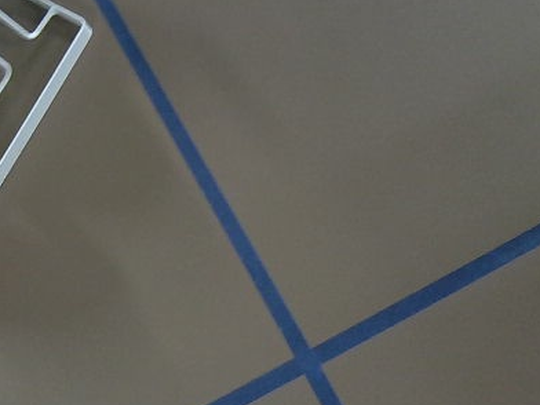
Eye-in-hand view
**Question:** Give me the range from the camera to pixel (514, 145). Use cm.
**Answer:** 36.5 cm

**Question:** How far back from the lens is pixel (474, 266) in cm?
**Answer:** 35.6 cm

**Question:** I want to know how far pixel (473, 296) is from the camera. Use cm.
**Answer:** 35.3 cm

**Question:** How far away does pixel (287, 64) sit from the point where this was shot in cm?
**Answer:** 37.9 cm

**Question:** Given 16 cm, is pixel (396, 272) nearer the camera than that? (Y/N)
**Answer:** N

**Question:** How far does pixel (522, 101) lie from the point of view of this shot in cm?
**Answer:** 36.9 cm

